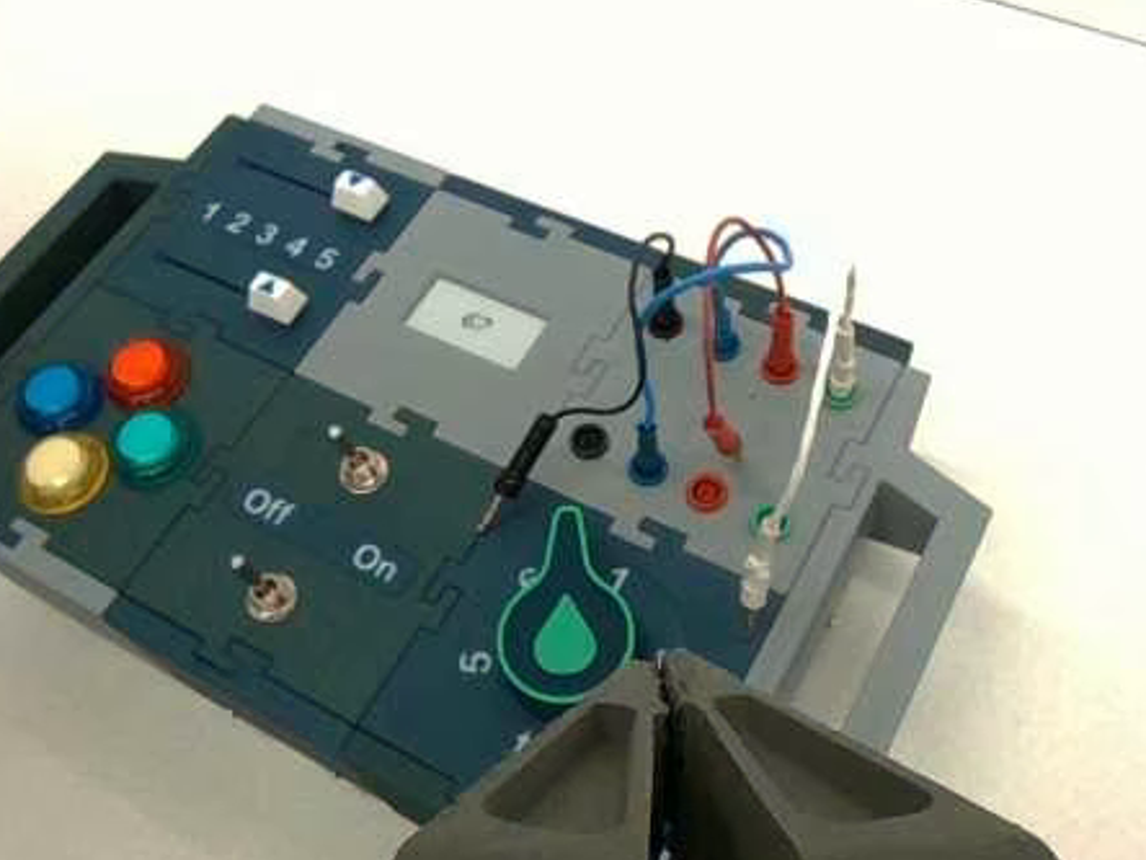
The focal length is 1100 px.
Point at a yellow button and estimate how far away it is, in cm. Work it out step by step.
Position in the image: (68, 463)
Edges: (21, 475), (107, 475)
Size in pixels = 107 - 21 = 86 px
Actual size ≈ 2.9 cm
Depth = focal length × actual size / size in pixels = 1100 × 2.9 / 86 = 37.1 cm
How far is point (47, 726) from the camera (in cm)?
43.8
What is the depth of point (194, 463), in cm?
39.2
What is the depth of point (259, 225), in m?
0.443
